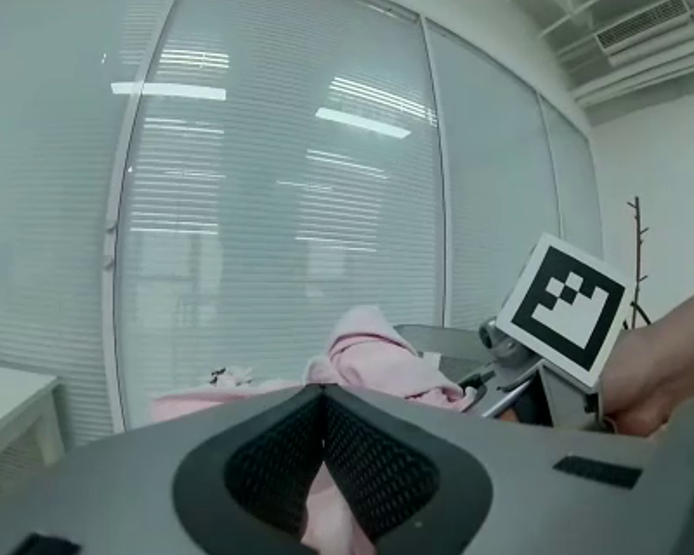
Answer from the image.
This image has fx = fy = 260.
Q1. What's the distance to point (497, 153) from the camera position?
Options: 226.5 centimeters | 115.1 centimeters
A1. 115.1 centimeters

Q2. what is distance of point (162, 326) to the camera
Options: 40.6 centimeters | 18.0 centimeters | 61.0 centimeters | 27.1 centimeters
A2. 61.0 centimeters

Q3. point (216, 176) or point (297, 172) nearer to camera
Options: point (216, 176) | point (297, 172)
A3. point (216, 176)

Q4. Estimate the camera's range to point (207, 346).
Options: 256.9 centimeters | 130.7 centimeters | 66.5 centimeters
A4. 66.5 centimeters

